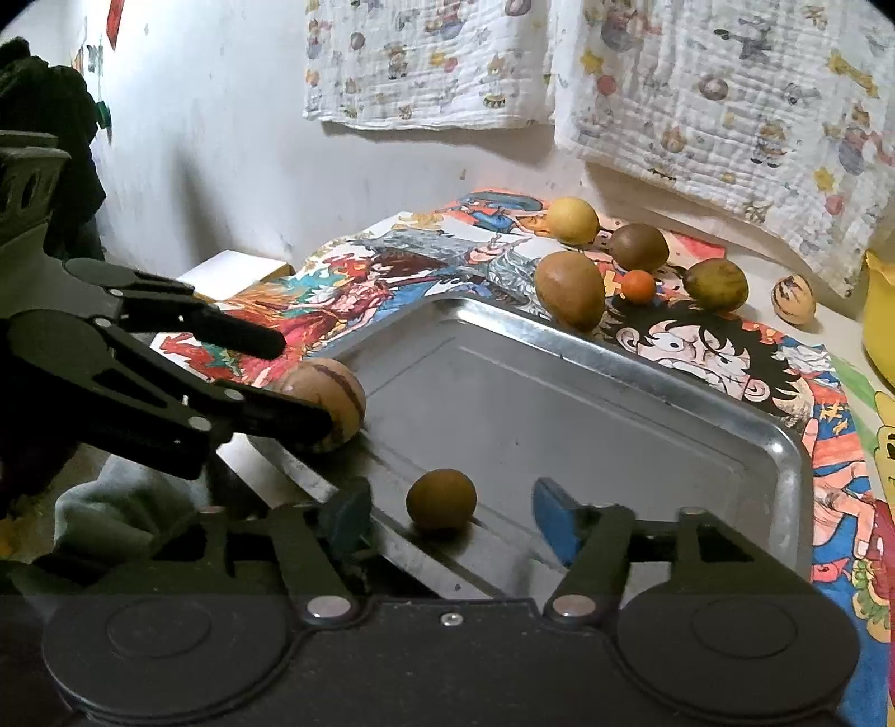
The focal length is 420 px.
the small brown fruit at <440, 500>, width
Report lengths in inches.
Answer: My estimate is 1.2 in.
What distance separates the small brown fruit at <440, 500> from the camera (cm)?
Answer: Maybe 16.7 cm.
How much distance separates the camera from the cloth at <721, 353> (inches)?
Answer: Around 11.4 in.
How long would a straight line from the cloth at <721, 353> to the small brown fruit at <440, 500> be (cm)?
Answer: 26.6 cm or so.
